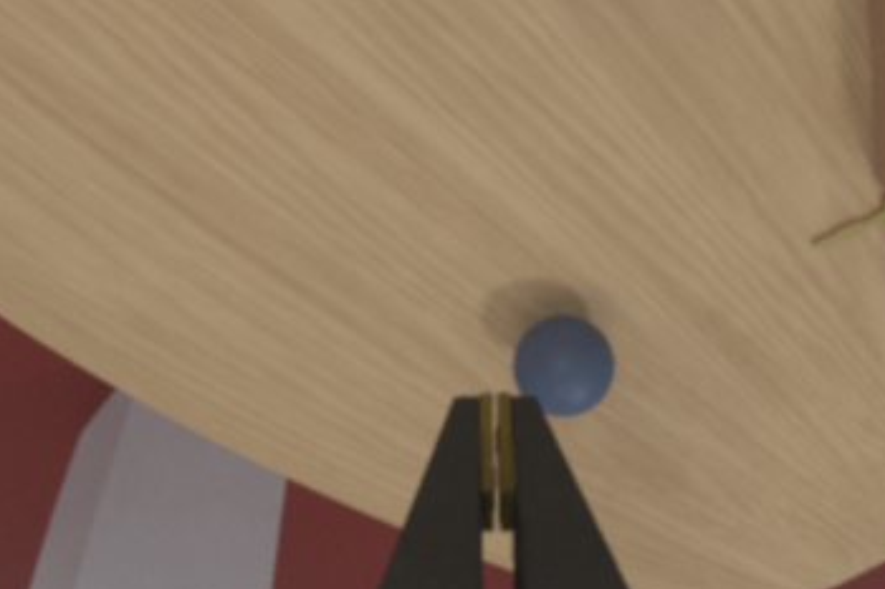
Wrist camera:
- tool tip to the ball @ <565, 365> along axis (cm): 8.8
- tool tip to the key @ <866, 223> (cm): 20.5
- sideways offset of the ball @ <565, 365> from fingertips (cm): 2.7 to the right
